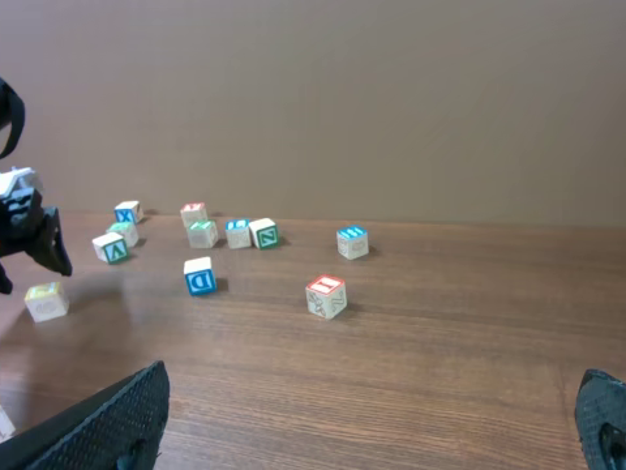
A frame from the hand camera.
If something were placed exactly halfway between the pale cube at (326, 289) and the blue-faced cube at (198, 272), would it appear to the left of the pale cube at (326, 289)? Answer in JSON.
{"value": "yes"}

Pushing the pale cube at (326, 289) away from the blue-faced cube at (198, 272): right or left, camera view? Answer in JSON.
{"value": "right"}

